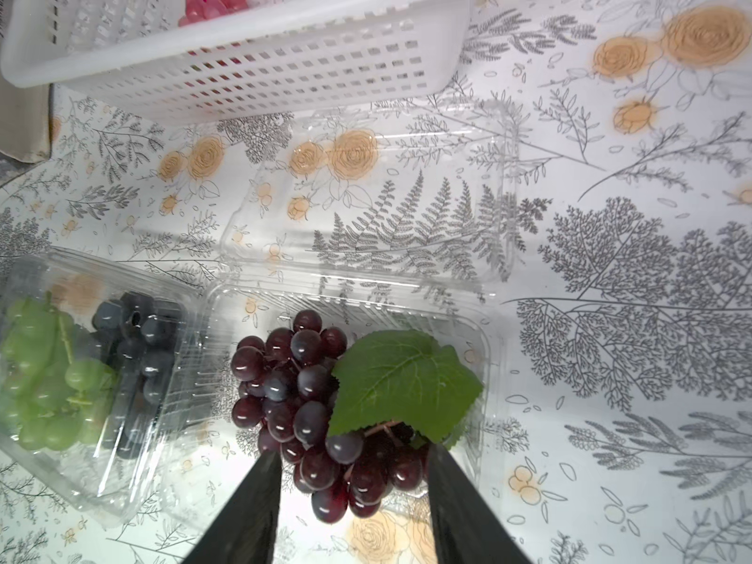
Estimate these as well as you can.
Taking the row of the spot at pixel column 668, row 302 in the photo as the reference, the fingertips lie below it.
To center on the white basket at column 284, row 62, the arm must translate left.
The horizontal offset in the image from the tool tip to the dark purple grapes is 2.6 cm to the left.
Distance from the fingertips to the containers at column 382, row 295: 12.8 cm.
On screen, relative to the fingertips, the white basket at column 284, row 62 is higher.
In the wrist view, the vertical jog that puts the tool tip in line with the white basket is 11.5 cm up.
